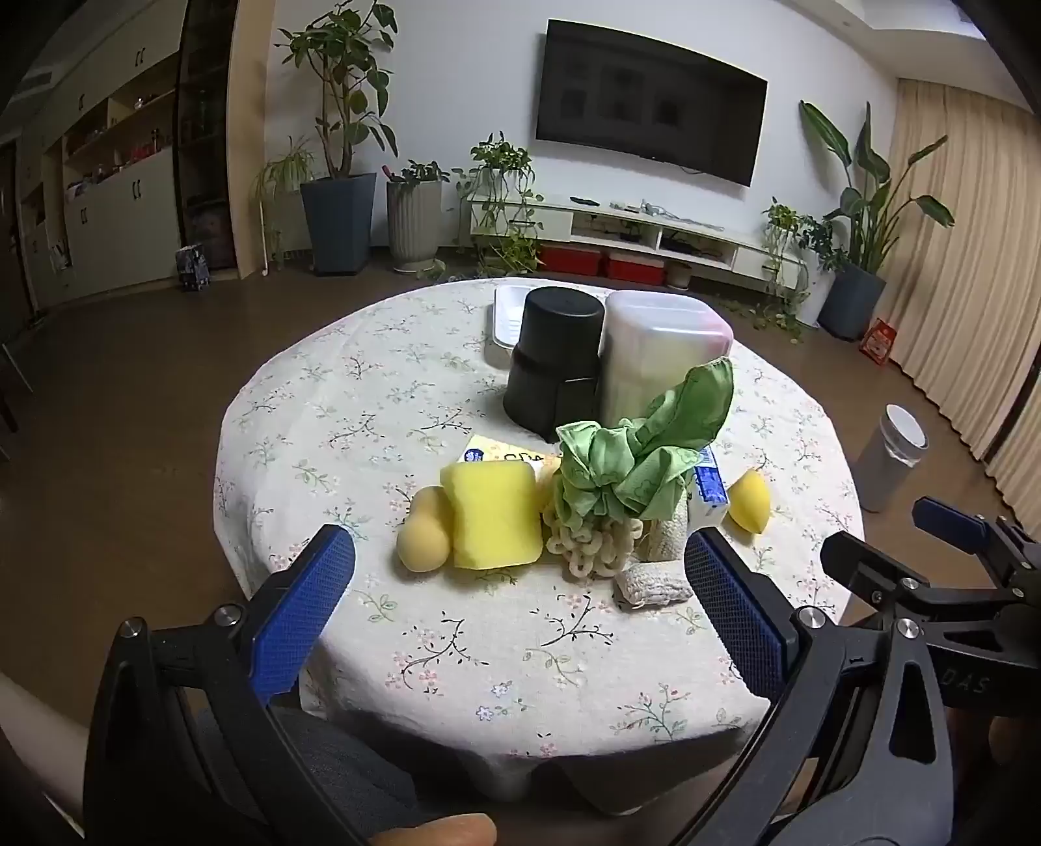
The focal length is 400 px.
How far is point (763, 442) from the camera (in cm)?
38.4
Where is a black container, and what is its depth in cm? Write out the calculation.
Position in the image: (557, 358)
Edge pixels: (546, 441), (569, 287)
Span in the image = √((569 − 546)² + (441 − 287)²) = 156 px
True span ≈ 13.8 cm
Distance from the camera = focal length × true span / span in the image = 400 × 13.8 / 156 = 35.4 cm
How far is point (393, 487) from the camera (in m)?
0.30
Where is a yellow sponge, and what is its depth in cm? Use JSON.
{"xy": [492, 520], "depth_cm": 23.4}
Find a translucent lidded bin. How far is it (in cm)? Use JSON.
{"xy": [658, 358], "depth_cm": 30.3}
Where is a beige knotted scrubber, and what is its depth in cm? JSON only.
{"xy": [589, 543], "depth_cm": 23.9}
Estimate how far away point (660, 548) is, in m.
0.25
